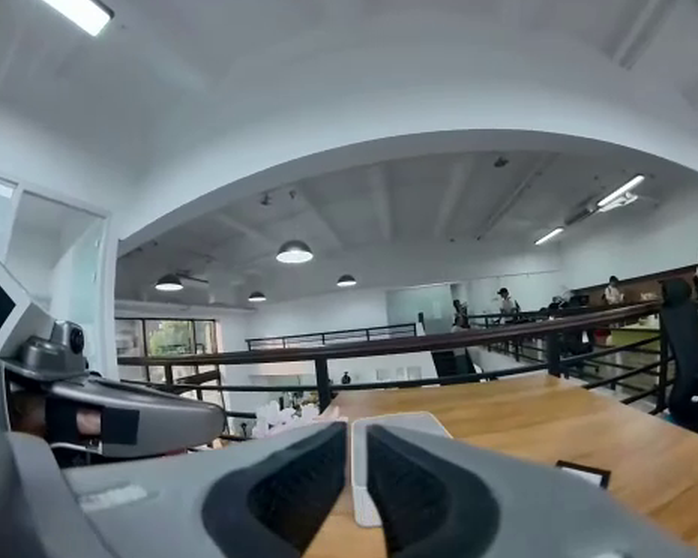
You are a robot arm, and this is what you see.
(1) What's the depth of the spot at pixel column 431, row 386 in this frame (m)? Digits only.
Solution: 0.97
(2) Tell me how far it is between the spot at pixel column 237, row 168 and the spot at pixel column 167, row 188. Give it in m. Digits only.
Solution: 0.86
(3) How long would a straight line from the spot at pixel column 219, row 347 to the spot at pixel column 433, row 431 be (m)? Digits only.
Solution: 6.72
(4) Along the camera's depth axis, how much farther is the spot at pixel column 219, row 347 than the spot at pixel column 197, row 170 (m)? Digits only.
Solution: 4.04
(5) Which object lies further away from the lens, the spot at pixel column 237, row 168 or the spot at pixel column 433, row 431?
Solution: spot at pixel column 237, row 168
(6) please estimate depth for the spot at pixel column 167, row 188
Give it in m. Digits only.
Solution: 1.73
